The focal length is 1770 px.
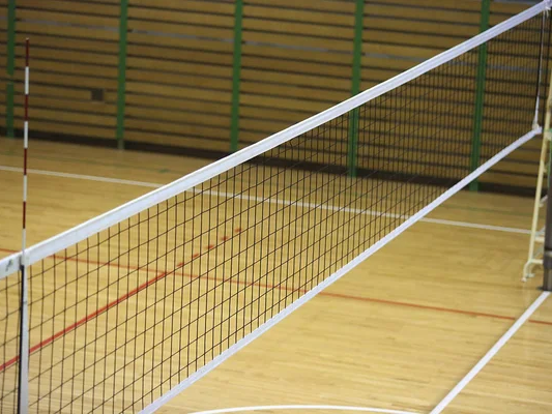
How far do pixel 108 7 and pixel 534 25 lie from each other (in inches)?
225

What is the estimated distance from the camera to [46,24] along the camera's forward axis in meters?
21.5

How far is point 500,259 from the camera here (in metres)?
15.2

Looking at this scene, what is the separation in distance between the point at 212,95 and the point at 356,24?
7.01ft

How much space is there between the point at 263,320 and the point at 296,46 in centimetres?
831

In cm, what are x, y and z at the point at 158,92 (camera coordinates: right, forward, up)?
(-140, 2119, 137)

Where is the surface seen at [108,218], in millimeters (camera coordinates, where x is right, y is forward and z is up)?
(-654, 6900, -46)

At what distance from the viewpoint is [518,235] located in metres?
16.5

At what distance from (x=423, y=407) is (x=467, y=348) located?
1702 mm

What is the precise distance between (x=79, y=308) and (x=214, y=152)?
8620 mm

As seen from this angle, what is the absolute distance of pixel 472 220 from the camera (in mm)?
17285

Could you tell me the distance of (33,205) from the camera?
16.9m

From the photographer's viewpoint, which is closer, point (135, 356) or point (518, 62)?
point (135, 356)

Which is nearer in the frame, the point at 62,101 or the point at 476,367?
the point at 476,367

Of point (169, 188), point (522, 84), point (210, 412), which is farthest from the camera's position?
point (522, 84)

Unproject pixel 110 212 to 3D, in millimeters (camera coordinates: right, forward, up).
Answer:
(-644, 6881, -22)

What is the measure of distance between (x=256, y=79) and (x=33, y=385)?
10.7 meters

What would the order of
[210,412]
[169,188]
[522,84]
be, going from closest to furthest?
[169,188] → [210,412] → [522,84]

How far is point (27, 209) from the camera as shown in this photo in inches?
667

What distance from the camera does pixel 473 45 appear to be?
11594 mm

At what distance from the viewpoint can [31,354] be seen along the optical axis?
10971 mm

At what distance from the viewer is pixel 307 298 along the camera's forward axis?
9.69 meters

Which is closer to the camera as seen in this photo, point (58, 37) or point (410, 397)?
point (410, 397)
